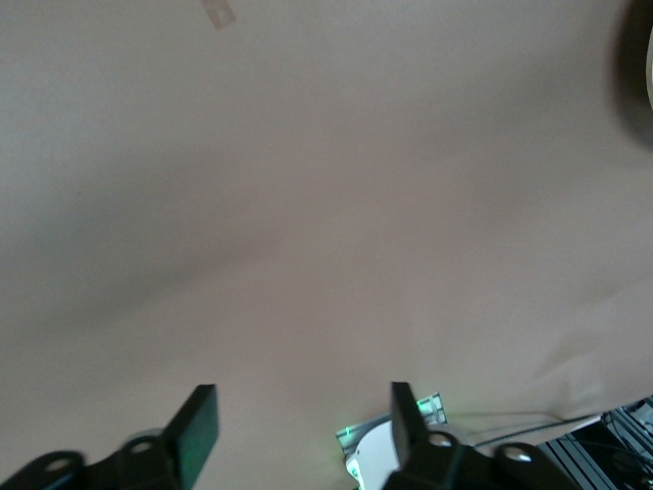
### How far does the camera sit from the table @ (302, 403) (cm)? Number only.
64.1

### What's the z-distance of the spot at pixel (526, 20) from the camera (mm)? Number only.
449

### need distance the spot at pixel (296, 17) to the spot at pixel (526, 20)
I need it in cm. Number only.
26.5

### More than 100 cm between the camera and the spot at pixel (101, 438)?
No

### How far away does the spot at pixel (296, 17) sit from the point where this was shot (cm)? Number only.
40.8

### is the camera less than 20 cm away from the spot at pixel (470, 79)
No

